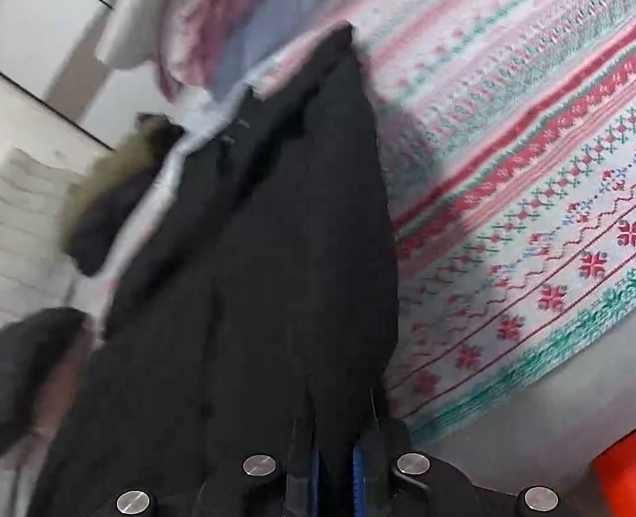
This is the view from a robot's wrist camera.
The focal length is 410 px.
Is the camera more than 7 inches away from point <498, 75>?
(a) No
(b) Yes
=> (b)
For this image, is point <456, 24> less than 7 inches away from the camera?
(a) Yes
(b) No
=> (b)
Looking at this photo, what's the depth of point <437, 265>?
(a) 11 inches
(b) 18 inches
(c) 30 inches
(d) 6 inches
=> (a)
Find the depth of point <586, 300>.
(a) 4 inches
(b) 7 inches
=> (b)
